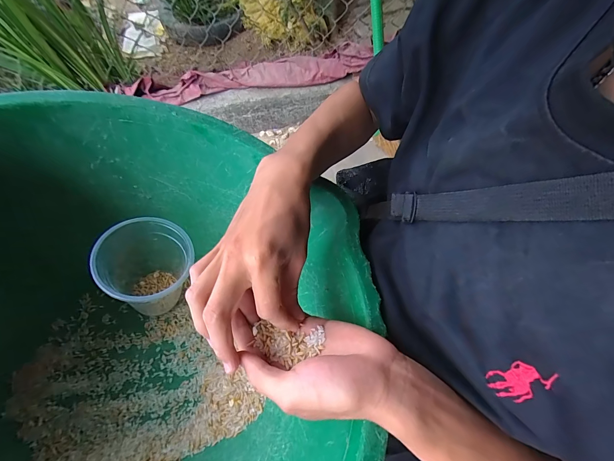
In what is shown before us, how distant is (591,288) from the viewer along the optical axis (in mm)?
152

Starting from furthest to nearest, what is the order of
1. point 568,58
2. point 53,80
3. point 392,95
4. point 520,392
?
point 53,80, point 392,95, point 520,392, point 568,58

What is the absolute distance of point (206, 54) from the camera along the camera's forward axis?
4.656ft

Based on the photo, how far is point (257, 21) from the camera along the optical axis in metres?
1.36

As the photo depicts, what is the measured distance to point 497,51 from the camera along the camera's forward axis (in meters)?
0.20

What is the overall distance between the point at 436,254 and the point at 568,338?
9.8 cm

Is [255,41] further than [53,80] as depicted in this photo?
Yes

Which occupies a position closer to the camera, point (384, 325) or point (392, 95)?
point (384, 325)

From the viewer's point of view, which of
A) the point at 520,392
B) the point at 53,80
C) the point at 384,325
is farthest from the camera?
the point at 53,80

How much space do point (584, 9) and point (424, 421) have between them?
26.2 cm

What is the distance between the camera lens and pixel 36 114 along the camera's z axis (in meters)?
0.28

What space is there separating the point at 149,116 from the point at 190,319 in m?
0.26

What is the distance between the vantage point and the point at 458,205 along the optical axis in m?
0.23

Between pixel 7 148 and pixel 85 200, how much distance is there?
0.09 m

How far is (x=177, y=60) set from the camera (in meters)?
1.37

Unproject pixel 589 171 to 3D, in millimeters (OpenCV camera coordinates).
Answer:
(141, -29, 149)

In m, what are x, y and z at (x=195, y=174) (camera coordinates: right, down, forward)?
(-0.141, -0.070, 0.376)

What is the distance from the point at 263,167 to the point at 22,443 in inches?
14.46

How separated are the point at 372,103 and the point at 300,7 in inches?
46.84

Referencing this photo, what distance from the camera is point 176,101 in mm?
1088

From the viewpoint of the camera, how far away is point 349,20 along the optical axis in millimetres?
1346

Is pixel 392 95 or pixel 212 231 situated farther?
pixel 212 231

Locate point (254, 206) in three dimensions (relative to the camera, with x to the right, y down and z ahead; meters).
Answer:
(-0.043, -0.019, 0.244)
